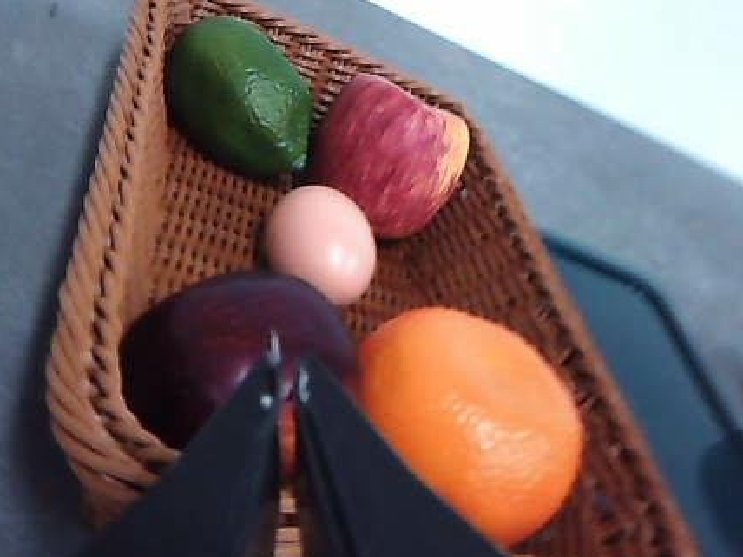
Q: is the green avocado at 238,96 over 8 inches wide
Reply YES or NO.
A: NO
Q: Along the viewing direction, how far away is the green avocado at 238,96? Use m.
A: 0.348 metres
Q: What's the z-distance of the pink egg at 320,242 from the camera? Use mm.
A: 301 millimetres
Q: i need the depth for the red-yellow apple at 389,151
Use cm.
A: 34.8 centimetres
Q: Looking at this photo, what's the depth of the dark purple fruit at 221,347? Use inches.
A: 7.9 inches
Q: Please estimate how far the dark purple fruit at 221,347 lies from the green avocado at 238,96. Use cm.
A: 16.8 centimetres
